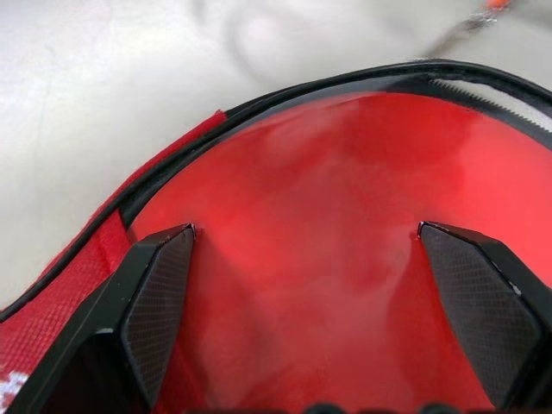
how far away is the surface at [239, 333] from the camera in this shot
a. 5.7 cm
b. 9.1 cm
b

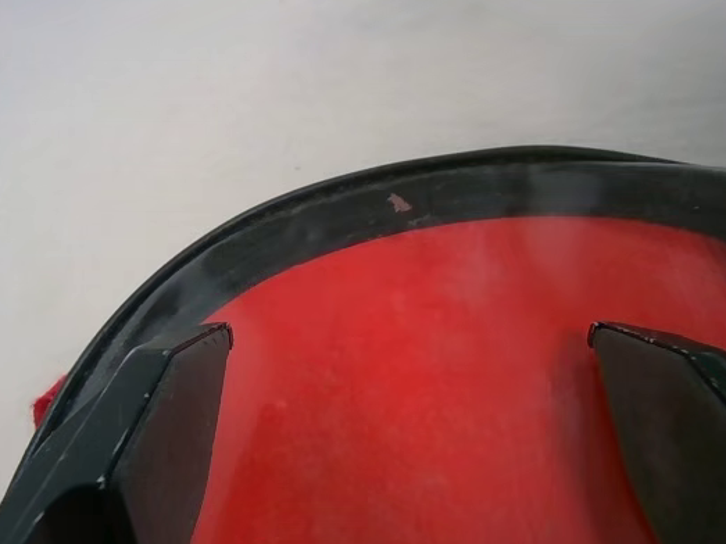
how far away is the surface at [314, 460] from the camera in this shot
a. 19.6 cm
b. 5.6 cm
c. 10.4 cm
c

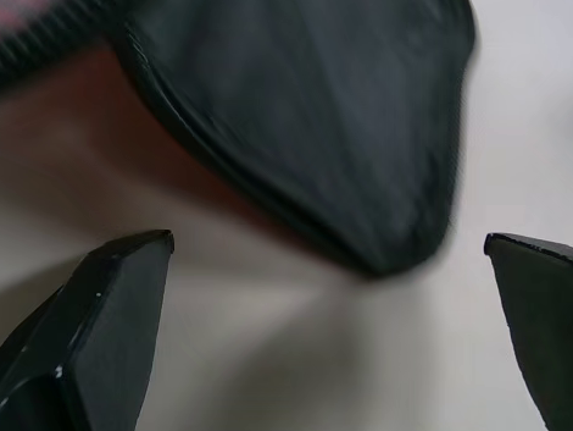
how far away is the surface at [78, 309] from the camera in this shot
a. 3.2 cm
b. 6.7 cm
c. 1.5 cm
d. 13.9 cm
b

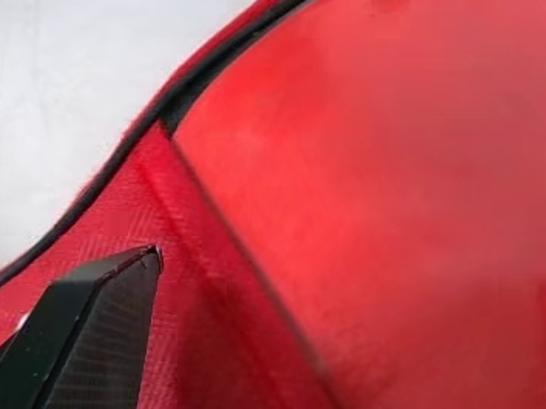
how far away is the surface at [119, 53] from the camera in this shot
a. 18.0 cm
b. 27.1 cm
a

